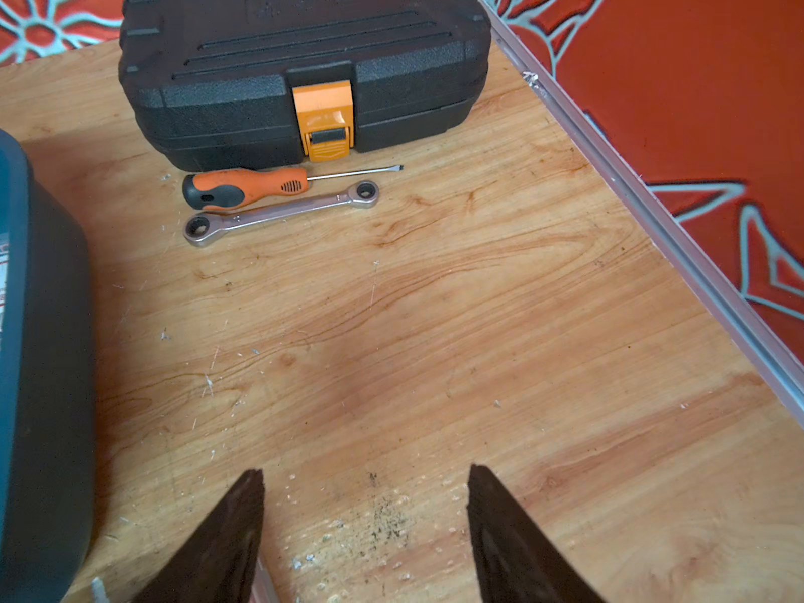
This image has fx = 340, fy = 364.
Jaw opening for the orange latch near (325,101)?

That'd be about 3.6 cm.

